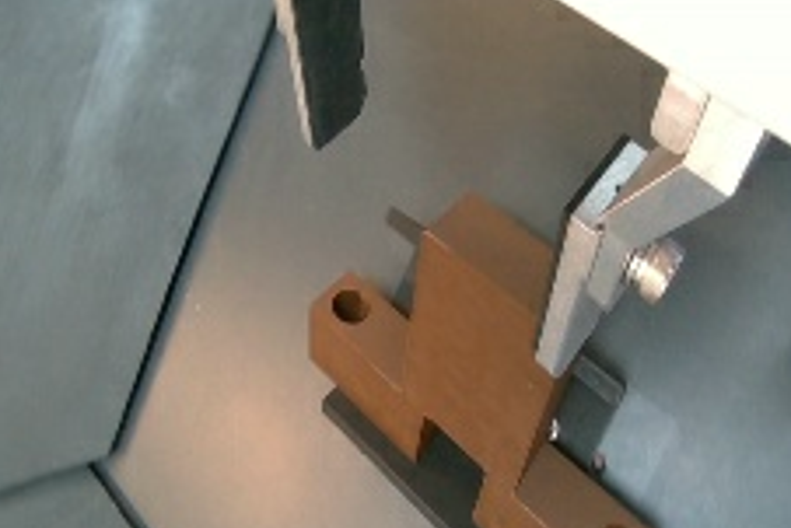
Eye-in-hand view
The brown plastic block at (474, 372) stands 0.094 metres high.
